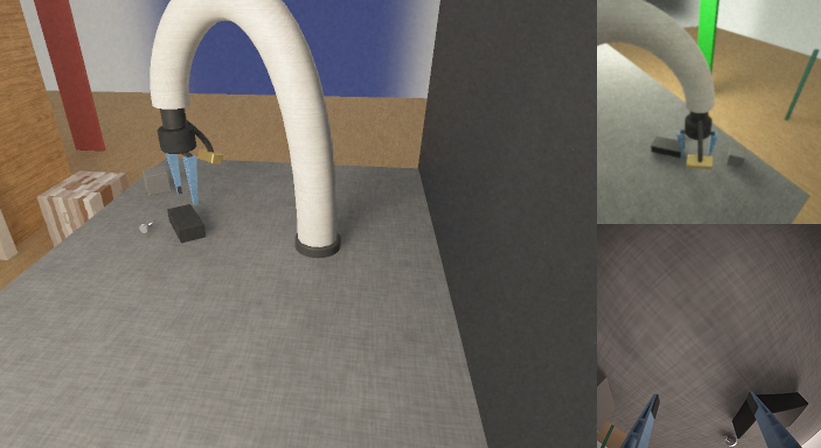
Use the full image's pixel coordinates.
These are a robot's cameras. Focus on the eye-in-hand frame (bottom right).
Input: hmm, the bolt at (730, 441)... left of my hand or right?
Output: right
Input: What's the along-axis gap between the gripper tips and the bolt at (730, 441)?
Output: approximately 0.6 centimetres
